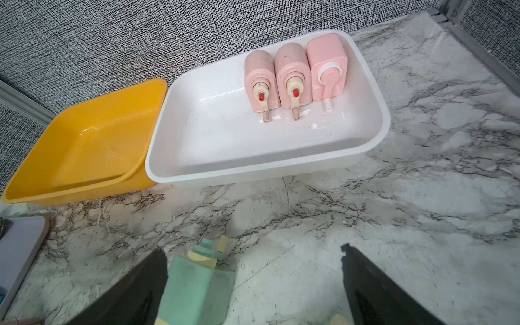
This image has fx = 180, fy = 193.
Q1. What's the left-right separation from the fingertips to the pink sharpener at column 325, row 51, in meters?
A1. Roughly 0.111 m right for the pink sharpener at column 325, row 51.

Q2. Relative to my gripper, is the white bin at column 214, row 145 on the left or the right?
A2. left

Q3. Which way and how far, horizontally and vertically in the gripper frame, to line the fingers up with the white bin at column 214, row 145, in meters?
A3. The alignment correction needed for the white bin at column 214, row 145 in the gripper's own frame is 0.082 m left and 0.054 m down.

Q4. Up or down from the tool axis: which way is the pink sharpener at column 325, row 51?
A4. To aim directly at the pink sharpener at column 325, row 51, the end effector must shift, in its own frame, up.

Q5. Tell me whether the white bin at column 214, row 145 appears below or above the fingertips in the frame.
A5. In the frame, the white bin at column 214, row 145 is above the fingertips.

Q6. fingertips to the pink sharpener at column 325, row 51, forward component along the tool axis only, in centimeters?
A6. 26.2 cm.

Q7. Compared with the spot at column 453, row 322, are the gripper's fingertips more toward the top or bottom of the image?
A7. The gripper's fingertips are nearer the top of the image than the spot at column 453, row 322.

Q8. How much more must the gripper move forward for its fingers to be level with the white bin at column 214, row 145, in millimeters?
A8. 277 mm in the pointing direction.

